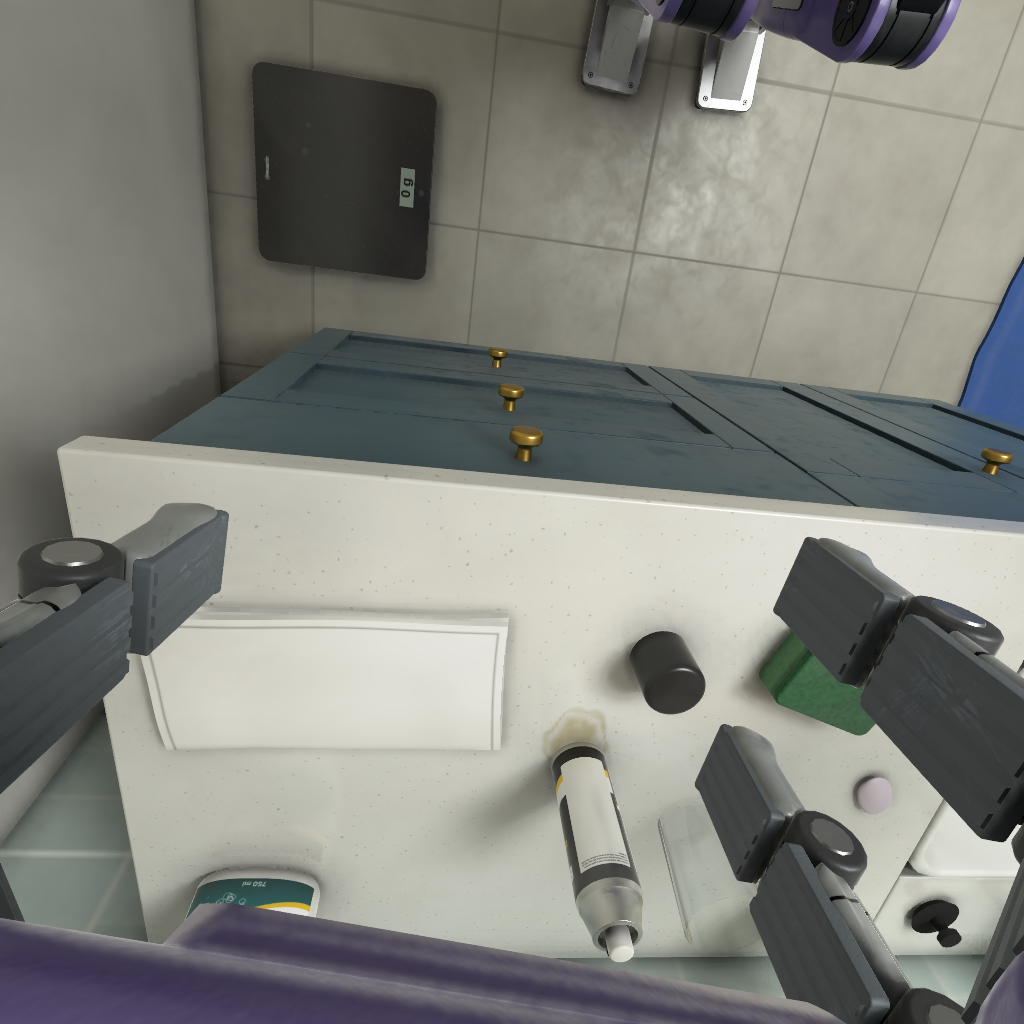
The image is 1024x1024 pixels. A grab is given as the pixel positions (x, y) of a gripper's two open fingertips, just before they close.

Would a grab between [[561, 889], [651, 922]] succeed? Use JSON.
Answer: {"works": true}

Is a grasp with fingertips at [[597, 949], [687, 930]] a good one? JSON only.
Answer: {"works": false, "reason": "misses"}

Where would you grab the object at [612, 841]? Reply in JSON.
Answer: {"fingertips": [[562, 912], [657, 892]]}

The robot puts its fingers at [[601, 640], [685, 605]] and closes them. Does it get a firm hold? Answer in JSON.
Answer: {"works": false, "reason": "misses"}

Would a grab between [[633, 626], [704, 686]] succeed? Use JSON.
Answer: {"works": true}

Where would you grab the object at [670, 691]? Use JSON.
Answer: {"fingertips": [[622, 680], [703, 645]]}

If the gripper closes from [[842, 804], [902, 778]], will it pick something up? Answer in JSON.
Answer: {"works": true}

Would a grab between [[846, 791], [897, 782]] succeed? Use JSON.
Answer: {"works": true}

